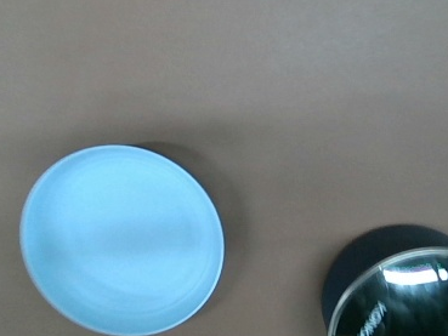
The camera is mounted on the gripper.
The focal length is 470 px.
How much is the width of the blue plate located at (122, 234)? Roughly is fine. 198 millimeters
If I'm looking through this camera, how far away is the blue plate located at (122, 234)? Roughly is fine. 478 millimeters
